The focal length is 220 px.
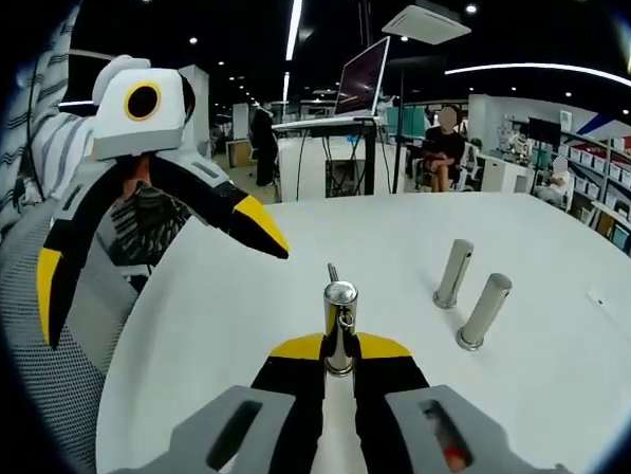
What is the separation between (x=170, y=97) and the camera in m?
0.110

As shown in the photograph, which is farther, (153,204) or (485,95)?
(485,95)

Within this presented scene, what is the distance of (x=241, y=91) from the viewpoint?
172.97 inches

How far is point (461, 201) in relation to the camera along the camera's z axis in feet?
1.532

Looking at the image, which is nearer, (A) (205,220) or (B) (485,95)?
(A) (205,220)

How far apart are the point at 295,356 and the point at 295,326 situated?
3.66 inches

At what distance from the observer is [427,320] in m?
0.169

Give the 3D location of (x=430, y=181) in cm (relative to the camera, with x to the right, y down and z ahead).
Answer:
(110.1, -53.6, 190.5)

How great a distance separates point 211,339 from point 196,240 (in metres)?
0.206

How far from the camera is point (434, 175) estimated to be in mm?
1824

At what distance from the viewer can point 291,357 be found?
0.084m

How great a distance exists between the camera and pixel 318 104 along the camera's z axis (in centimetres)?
467.6

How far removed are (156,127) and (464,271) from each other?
10.59 inches

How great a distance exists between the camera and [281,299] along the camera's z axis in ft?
0.669

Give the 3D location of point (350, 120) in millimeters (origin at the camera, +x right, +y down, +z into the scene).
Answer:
(78, -270, 464)

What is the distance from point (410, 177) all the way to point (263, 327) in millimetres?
2502

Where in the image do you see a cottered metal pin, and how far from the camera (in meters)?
[339,315], 0.093 meters

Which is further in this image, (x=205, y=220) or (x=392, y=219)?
(x=392, y=219)
